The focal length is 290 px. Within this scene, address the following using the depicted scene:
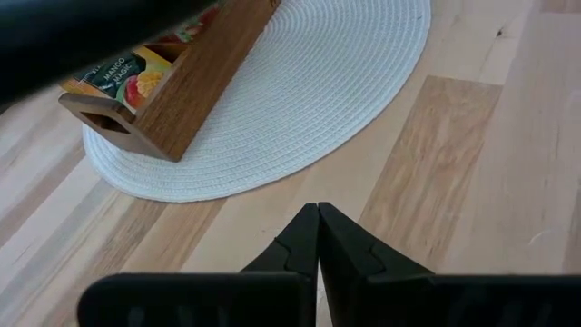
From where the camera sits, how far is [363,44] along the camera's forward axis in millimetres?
250

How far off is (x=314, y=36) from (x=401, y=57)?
0.088m

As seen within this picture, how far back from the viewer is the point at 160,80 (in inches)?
9.03

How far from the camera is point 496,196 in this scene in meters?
0.158

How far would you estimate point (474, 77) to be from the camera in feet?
0.660

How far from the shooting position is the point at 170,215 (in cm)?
21.9

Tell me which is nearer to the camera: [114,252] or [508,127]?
[508,127]

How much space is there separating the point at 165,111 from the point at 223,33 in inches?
3.62

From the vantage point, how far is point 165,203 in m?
0.227

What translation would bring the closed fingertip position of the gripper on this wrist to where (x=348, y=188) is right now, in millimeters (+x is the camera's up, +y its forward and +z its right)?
(5, 78, 25)

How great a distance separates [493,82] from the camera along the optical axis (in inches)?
7.67

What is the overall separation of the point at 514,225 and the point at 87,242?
0.947ft

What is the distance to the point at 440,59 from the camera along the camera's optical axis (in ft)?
0.714

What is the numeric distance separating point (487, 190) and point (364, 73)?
0.124m

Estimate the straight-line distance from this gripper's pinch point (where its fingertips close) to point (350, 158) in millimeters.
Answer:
96

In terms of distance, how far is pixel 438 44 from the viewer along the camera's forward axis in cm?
22.6

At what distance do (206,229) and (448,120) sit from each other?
178mm

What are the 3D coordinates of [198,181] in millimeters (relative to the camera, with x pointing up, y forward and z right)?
(-12, 227, -73)

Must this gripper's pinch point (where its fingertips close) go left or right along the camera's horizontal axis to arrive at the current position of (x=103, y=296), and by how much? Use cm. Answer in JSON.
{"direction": "left", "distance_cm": 3.3}

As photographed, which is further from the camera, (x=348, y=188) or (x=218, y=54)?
(x=218, y=54)

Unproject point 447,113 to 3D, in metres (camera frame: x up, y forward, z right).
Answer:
(0.035, 0.194, 0.102)

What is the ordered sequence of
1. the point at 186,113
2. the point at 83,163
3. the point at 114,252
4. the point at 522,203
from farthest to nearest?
the point at 83,163
the point at 186,113
the point at 114,252
the point at 522,203

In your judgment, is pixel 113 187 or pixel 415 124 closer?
pixel 415 124

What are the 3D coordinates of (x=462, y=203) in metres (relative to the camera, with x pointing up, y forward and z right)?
(-0.021, 0.162, 0.094)

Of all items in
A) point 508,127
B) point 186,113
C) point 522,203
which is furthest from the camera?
point 186,113

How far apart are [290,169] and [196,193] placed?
75 millimetres

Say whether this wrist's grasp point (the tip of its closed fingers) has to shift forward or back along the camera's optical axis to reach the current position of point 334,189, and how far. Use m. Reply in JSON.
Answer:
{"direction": "forward", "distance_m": 0.081}
